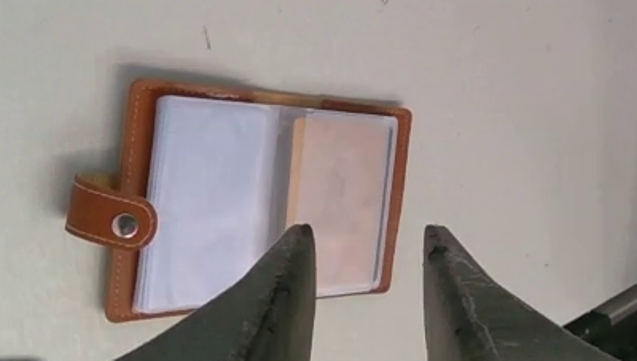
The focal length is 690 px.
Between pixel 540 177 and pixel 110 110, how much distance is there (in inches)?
11.71

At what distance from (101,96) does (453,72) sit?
0.205 meters

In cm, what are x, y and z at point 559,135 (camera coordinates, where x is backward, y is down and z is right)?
(-47.0, -3.2, 17.1)

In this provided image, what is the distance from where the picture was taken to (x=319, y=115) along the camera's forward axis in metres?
0.338

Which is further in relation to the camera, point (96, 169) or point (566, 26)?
point (566, 26)

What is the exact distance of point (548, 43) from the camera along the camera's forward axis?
44.6 cm

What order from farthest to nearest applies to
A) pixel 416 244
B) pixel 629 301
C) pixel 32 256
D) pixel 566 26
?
pixel 629 301, pixel 566 26, pixel 416 244, pixel 32 256

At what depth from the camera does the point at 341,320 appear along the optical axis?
0.381 metres

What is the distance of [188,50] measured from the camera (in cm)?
30.5

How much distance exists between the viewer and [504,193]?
44.4cm

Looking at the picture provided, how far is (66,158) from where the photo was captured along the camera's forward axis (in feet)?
0.930

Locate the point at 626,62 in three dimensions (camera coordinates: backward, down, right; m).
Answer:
(-0.504, -0.090, 0.237)

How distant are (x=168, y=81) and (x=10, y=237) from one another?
87 millimetres

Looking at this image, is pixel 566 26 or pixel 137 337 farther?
pixel 566 26

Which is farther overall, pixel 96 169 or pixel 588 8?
pixel 588 8

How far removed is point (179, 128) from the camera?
0.972 feet

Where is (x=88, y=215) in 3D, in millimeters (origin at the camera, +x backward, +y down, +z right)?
(-273, 13, -88)

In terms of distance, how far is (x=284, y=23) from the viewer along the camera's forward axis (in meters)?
0.330

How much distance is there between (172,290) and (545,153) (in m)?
0.278

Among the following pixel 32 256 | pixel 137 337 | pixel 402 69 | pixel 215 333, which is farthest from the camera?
pixel 402 69

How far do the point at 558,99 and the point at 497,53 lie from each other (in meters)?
0.073

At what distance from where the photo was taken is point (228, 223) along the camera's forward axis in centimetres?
31.9

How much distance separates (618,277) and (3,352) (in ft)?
1.484
